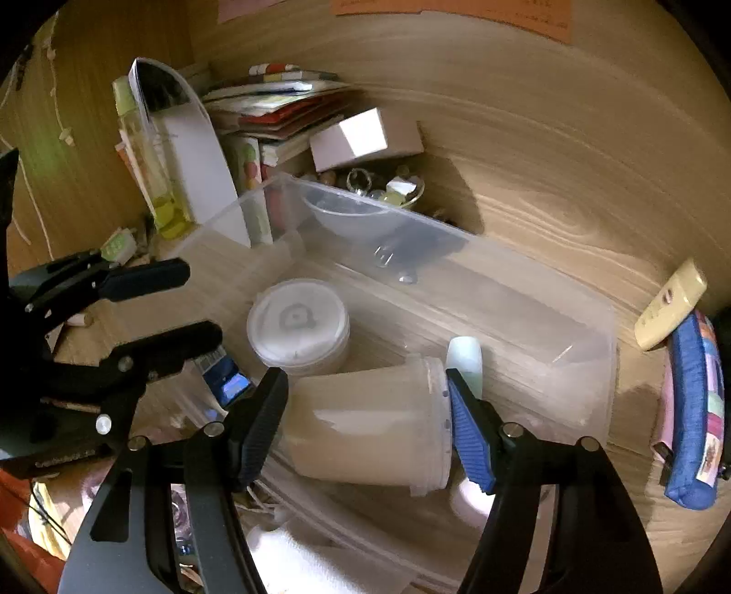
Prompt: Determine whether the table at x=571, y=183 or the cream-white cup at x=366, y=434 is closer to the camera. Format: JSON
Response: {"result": "cream-white cup"}

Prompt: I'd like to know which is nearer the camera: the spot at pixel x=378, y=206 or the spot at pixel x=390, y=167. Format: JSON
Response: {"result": "spot at pixel x=378, y=206"}

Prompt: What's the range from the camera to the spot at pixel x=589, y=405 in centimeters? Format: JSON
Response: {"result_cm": 15.0}

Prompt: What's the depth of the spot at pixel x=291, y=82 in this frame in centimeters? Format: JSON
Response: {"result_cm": 16.9}

